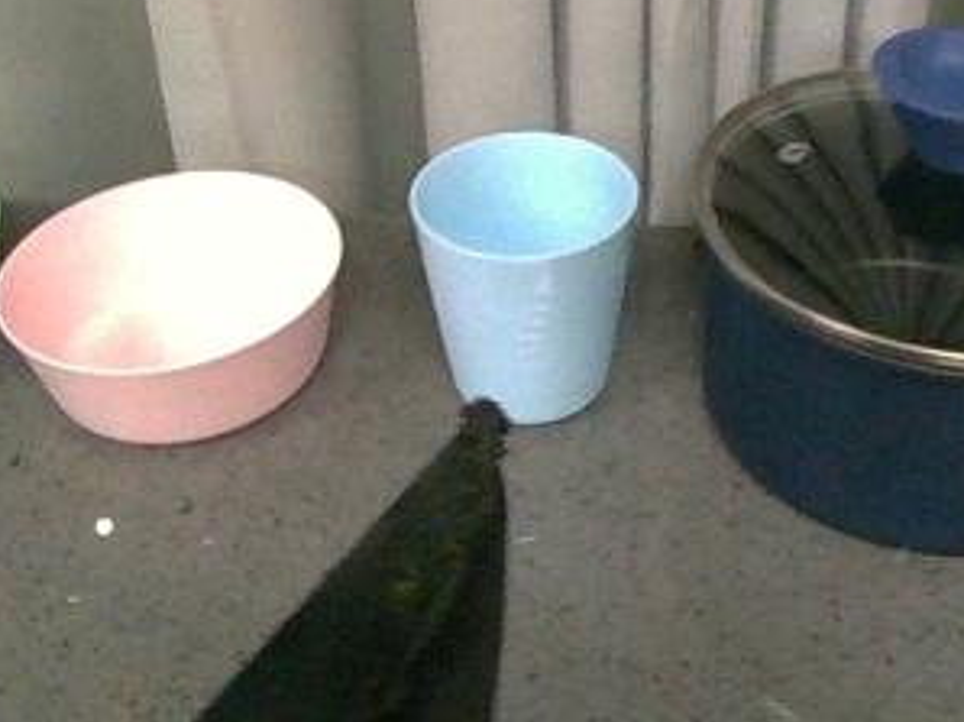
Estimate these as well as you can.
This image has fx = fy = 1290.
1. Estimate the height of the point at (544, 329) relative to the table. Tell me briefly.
Relative to the table, the height of the point at (544, 329) is 5.0 centimetres.
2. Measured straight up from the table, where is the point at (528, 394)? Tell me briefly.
The point at (528, 394) is 1.9 centimetres above the table.
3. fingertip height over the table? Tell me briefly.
To bring its tips level with the table, the hand must descend 23.8 centimetres.
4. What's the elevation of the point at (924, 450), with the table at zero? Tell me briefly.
Measured up from the table, the point at (924, 450) is at 5.0 centimetres.
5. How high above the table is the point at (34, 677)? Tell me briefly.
The point at (34, 677) is 0.0 centimetres above the table.
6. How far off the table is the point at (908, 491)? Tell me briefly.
The point at (908, 491) is 3.2 centimetres above the table.
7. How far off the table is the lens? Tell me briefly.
The lens's height over the table is 30.8 centimetres.
